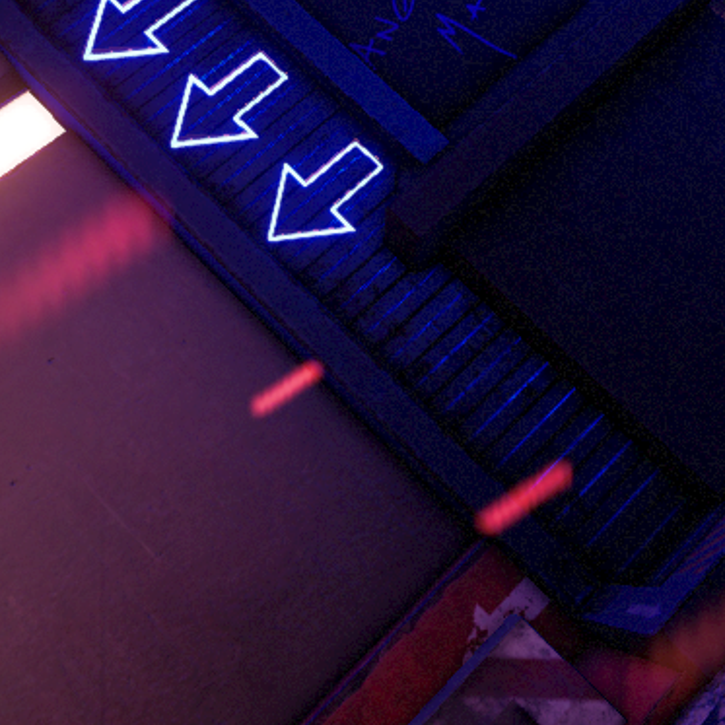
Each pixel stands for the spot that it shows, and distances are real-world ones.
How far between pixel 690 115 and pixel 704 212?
1.06 m

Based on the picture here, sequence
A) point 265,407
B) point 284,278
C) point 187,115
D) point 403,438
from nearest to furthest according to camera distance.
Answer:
point 403,438, point 284,278, point 265,407, point 187,115

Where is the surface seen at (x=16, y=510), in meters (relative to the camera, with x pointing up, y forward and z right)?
(-1.45, 6.01, -3.32)

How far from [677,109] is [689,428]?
10.6ft

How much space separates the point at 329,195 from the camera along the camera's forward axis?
656cm

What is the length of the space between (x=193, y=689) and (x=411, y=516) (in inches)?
102

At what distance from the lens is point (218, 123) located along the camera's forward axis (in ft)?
22.4

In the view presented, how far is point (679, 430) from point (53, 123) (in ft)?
25.2

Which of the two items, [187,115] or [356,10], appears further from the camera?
[356,10]

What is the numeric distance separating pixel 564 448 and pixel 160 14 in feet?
20.5

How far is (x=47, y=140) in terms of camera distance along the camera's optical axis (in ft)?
25.7

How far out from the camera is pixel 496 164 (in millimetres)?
5894

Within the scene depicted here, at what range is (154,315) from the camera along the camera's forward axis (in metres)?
6.74

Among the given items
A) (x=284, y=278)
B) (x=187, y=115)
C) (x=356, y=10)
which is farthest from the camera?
(x=356, y=10)

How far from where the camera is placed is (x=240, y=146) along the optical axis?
6748mm

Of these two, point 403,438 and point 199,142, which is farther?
point 199,142

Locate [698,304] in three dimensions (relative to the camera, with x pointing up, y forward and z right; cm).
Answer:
(51, 574, 313)

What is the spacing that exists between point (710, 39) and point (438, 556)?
19.5ft

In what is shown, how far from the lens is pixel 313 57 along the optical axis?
679cm

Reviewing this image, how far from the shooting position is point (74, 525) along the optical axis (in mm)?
5969

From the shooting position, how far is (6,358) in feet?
21.5

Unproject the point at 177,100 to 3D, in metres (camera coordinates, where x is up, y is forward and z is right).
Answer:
(2.67, 6.93, -1.90)

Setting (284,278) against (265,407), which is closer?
(284,278)
